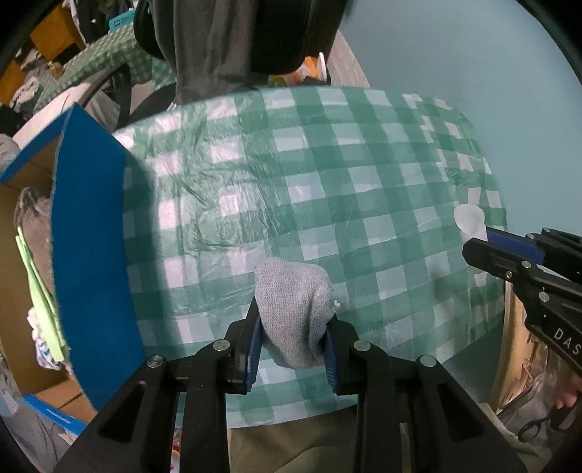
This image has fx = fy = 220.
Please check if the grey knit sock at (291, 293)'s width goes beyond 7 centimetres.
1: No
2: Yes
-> 1: No
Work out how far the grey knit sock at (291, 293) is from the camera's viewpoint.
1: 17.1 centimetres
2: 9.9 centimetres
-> 2: 9.9 centimetres
